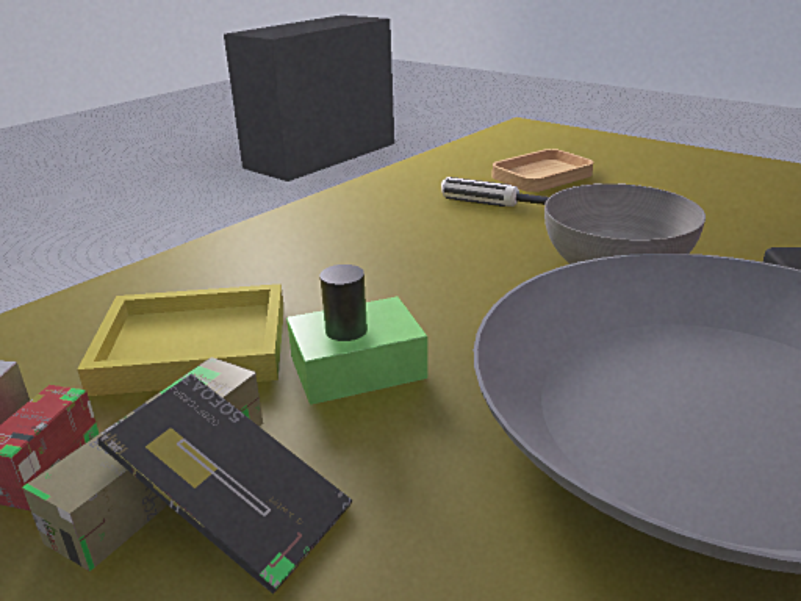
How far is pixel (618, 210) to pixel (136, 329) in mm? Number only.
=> 394
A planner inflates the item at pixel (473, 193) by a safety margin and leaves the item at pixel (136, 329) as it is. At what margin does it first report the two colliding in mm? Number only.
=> 244
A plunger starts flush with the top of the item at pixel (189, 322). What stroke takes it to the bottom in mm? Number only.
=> 12
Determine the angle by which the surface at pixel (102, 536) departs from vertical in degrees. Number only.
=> 0
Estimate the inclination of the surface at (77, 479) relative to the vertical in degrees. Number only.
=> 90
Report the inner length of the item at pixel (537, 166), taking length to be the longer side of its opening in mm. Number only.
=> 89
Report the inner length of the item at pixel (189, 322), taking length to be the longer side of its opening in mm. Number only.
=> 101
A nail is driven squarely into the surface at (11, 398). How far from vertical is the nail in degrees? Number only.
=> 90
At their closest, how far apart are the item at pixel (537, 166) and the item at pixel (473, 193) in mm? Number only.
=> 36
